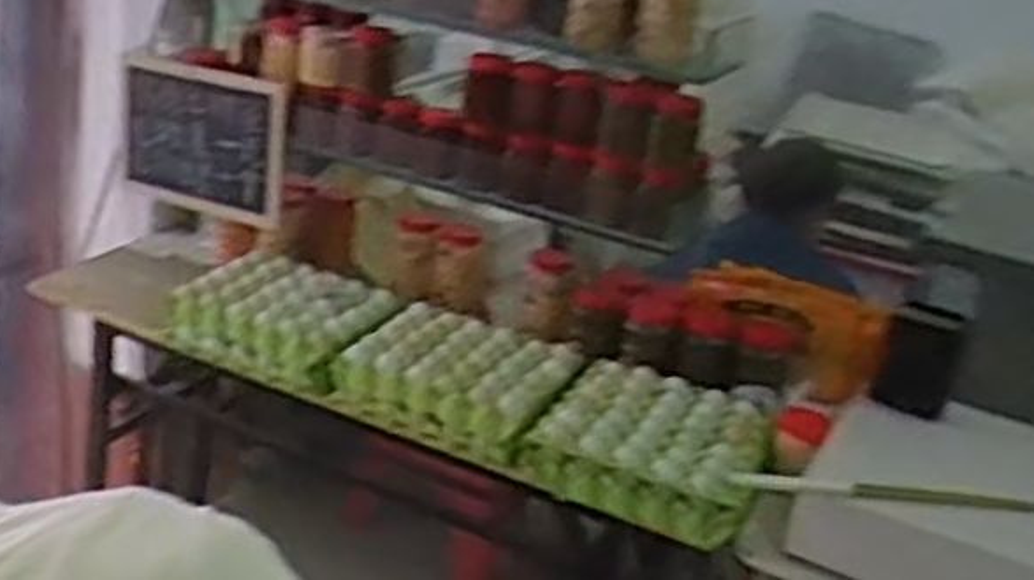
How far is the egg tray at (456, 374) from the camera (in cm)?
183.1
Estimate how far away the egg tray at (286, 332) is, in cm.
195.6
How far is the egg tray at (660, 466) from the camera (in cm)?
171.4
